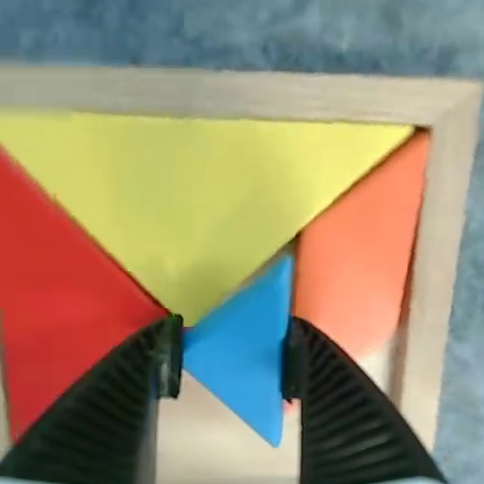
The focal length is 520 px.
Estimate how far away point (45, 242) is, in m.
0.123
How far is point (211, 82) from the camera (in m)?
0.112
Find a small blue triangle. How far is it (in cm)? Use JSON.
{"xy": [240, 386], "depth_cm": 11.6}
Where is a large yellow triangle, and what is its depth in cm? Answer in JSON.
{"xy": [194, 199], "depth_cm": 11.9}
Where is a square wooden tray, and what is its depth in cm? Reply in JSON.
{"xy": [206, 93], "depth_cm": 11.3}
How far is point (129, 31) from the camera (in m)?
0.119
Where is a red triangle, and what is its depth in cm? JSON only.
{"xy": [59, 292], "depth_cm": 12.6}
